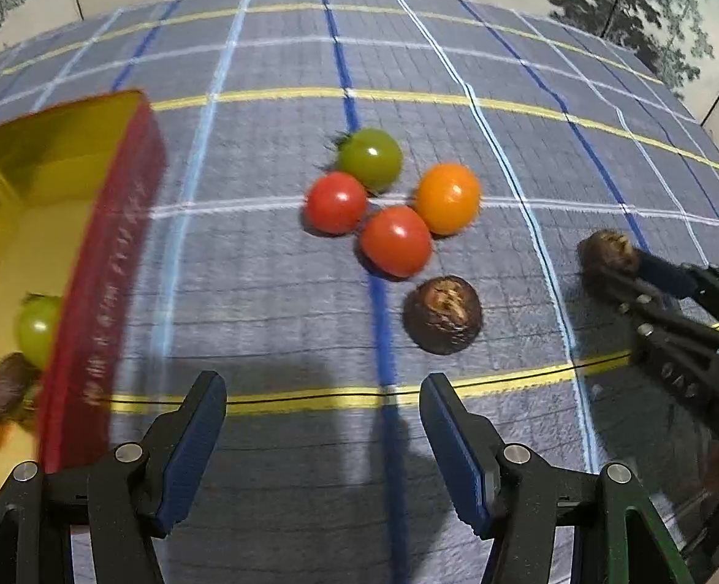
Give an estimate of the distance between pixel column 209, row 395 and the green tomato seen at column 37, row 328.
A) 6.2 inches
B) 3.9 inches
B)
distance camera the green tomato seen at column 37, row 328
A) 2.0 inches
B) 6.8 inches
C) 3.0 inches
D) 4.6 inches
D)
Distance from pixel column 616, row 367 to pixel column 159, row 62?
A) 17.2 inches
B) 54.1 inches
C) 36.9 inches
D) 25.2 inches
A)
